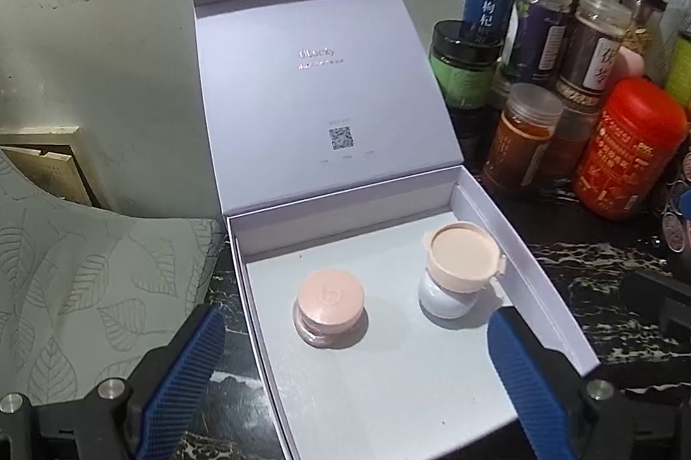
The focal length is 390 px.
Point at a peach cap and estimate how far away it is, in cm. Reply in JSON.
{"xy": [463, 255], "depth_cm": 29.4}
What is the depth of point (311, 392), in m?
0.27
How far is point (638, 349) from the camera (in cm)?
29.3
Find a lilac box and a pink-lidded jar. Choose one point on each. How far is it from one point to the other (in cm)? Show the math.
Lilac box: pixel (336, 155), depth ≈ 33.9 cm
Pink-lidded jar: pixel (329, 301), depth ≈ 28.8 cm
Offset in the image plane ≈ 11.5 cm
Depth offset = 33.9 − 28.8 = 5.1 cm
Distance = √(offset in the image plane² + depth offset²) = √(11.5² + 5.1²) = 12.6 cm
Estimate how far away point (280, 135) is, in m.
0.33
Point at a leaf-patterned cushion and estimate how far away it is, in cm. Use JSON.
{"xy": [43, 295], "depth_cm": 54.0}
